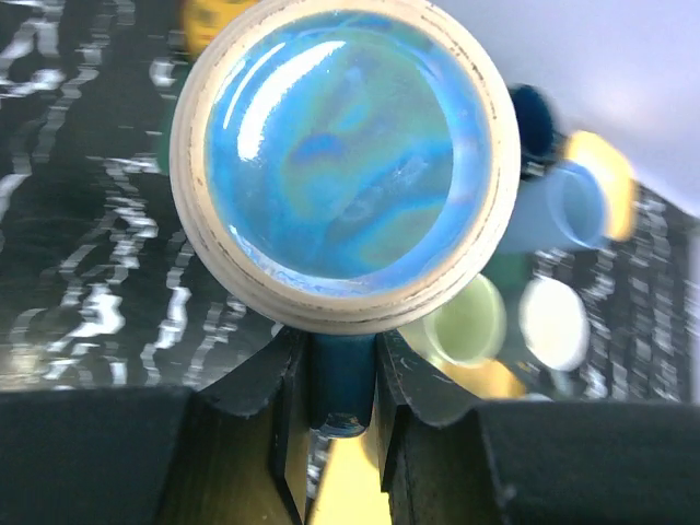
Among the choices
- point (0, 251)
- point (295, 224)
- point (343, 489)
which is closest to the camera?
point (295, 224)

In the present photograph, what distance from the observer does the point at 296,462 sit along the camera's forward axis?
8.6 centimetres

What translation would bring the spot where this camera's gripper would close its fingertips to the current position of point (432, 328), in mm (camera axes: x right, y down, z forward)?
(71, 34, 216)

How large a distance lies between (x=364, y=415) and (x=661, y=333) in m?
0.747

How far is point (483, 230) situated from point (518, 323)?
1.039ft

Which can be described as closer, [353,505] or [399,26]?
[399,26]

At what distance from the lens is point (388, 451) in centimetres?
7.8

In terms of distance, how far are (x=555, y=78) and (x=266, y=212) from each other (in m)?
0.598

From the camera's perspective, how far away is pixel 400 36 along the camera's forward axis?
0.096m

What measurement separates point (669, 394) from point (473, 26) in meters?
0.625

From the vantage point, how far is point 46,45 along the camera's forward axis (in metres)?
0.340

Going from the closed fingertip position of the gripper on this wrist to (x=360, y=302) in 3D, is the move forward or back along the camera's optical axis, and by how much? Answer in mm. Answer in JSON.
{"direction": "back", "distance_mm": 49}

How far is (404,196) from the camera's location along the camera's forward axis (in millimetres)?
100

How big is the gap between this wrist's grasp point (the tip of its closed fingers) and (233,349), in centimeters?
25.0

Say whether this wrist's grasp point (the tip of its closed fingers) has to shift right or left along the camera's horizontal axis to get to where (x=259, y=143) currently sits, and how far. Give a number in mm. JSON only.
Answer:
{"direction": "left", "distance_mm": 19}

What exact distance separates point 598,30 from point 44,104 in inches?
22.30

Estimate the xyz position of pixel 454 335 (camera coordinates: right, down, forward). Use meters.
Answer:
(0.102, 0.068, 0.421)

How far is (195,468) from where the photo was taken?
0.124 feet

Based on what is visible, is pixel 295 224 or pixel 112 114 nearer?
pixel 295 224

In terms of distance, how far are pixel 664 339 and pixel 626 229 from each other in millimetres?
212

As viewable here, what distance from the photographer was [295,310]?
4.01 inches

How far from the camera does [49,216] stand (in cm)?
32.4

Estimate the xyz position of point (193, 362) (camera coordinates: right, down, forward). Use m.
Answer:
(-0.133, 0.080, 0.355)

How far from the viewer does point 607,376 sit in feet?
1.968

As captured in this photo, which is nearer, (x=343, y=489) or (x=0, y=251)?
(x=0, y=251)

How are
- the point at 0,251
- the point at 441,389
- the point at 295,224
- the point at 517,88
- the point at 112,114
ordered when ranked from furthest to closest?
the point at 517,88, the point at 112,114, the point at 0,251, the point at 295,224, the point at 441,389

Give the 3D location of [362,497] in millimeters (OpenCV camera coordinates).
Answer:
(10, 219, 402)
